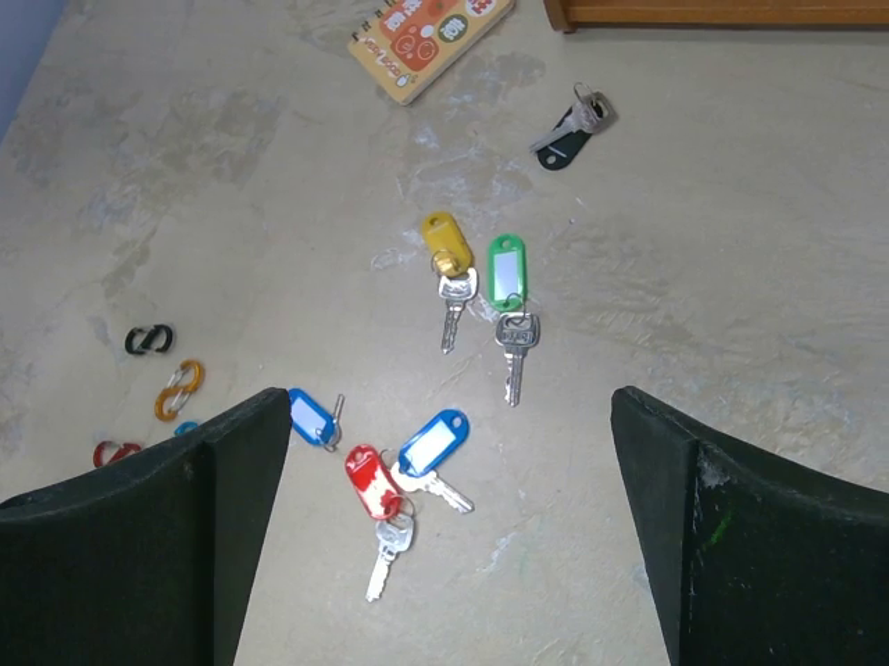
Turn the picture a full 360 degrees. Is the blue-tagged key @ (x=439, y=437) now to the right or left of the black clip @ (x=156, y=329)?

right

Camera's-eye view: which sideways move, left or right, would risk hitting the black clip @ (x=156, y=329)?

left

